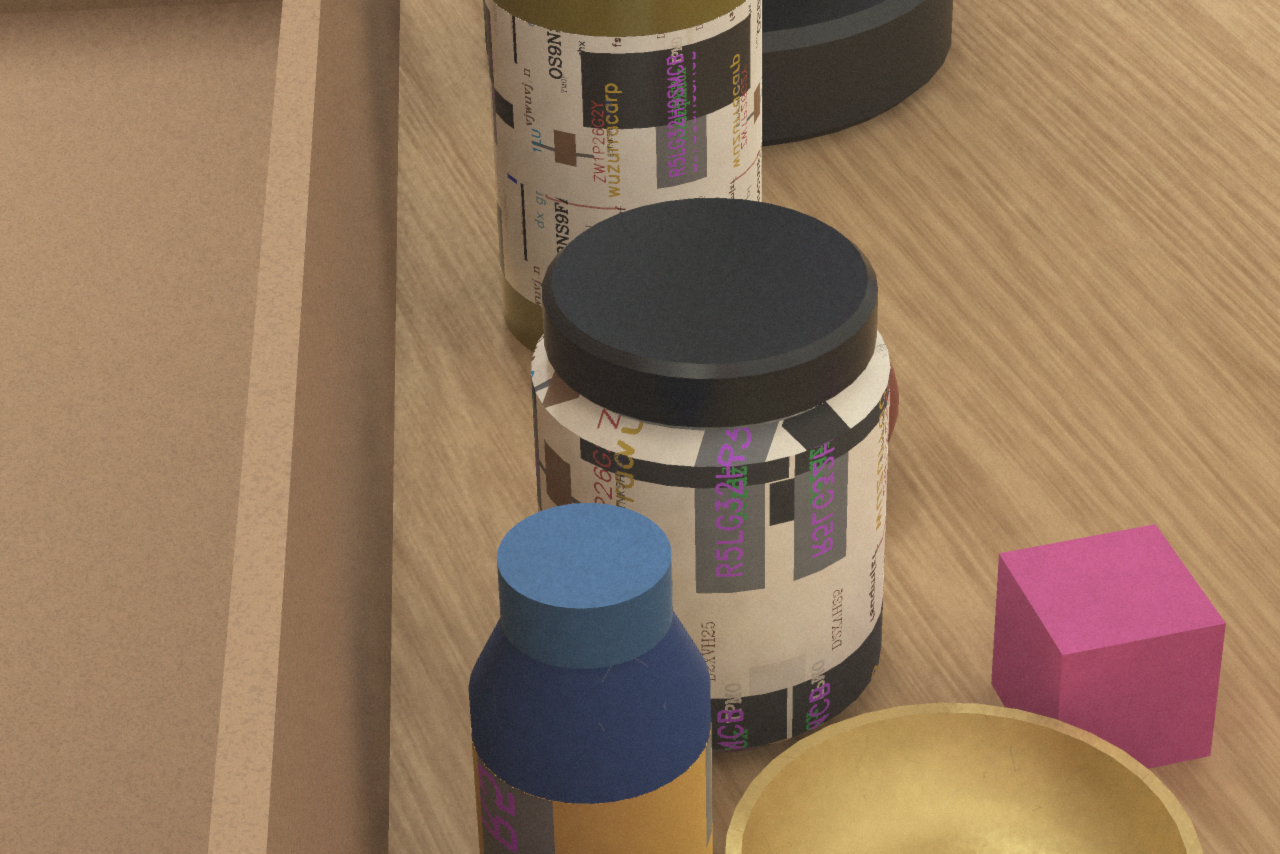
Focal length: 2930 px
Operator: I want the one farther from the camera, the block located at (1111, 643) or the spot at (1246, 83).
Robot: the spot at (1246, 83)
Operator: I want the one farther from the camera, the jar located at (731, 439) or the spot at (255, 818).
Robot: the jar located at (731, 439)
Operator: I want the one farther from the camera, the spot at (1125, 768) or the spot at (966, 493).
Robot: the spot at (966, 493)
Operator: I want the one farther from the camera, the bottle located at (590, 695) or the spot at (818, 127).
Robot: the spot at (818, 127)
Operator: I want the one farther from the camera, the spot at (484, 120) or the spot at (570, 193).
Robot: the spot at (484, 120)
